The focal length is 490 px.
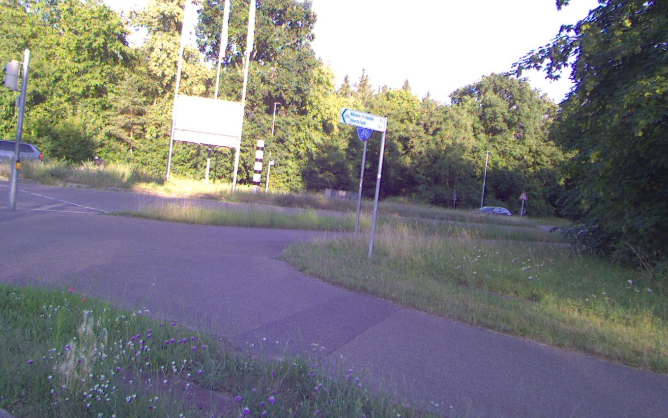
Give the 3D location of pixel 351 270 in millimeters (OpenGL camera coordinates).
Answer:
(264, -938, -7788)

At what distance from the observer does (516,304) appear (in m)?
6.79

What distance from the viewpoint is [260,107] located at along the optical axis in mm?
46944

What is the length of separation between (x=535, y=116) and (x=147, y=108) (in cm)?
5630

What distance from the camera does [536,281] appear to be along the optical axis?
26.9ft

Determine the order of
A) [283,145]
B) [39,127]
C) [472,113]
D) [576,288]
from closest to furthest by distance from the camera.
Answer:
[576,288]
[39,127]
[283,145]
[472,113]

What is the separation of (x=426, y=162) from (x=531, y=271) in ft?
197

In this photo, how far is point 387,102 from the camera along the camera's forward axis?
73475mm

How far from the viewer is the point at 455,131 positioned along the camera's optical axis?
65448 millimetres

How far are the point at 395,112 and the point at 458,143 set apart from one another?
13.6m

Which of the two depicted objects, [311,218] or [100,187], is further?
[100,187]

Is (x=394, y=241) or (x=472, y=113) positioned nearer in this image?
(x=394, y=241)

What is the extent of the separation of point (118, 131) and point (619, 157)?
40411mm

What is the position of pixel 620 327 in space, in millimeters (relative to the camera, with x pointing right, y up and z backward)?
(3307, -1313, -5984)

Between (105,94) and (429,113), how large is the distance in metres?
42.3

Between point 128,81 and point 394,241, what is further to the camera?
point 128,81

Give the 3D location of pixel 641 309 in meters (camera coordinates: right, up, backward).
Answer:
(4.13, -1.30, -6.98)

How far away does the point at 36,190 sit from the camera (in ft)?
51.3

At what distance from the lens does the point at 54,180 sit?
18434mm

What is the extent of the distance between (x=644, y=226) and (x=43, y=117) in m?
42.3

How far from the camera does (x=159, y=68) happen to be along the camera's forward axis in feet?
138

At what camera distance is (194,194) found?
71.4ft

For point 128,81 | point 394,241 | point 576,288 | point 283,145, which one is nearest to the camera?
point 576,288
